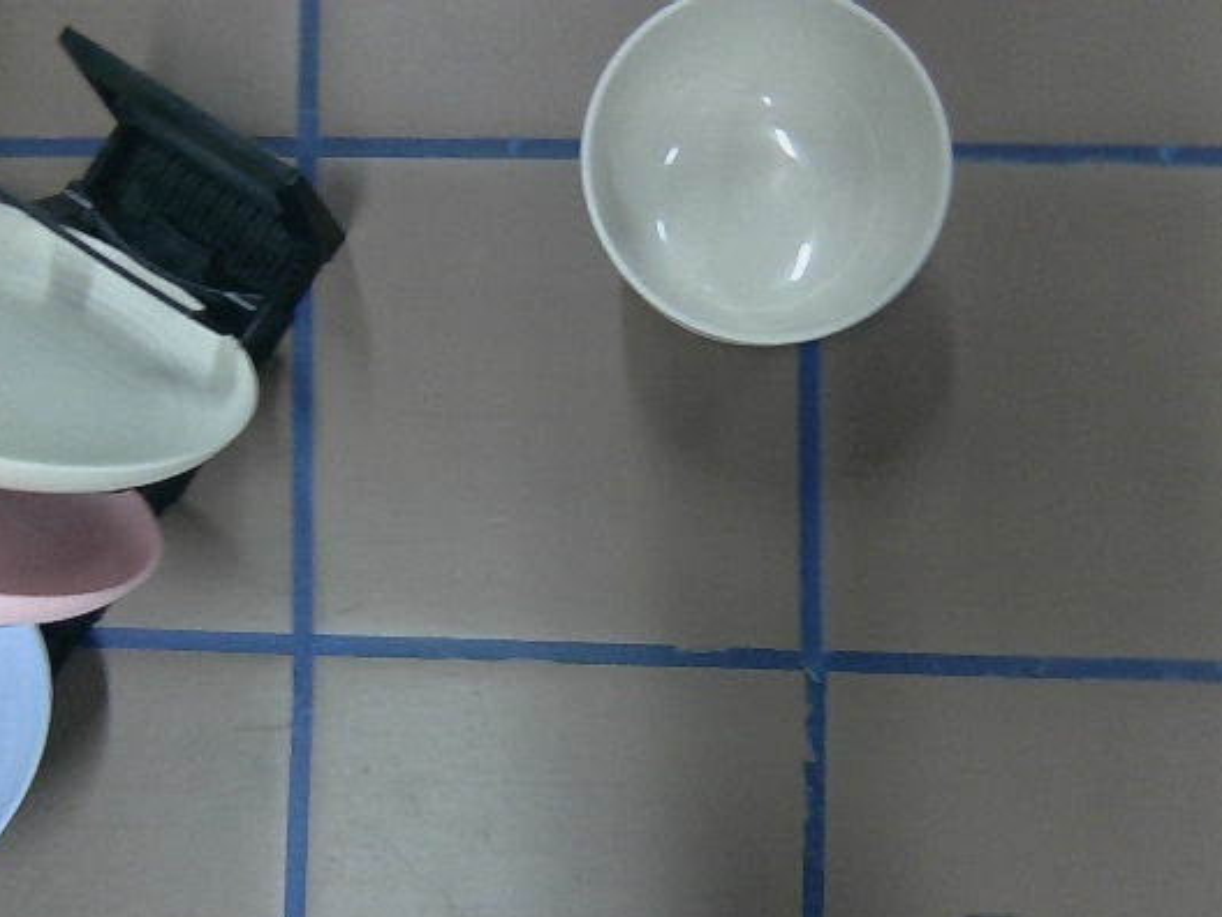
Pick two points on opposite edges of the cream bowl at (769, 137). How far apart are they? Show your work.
Real size ≈ 14.8 cm
Edges: (582, 172), (950, 172)
Size in the image = 950 − 582 = 368 px
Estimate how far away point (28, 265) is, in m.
0.474
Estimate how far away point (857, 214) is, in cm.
47.6
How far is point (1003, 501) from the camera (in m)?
0.498
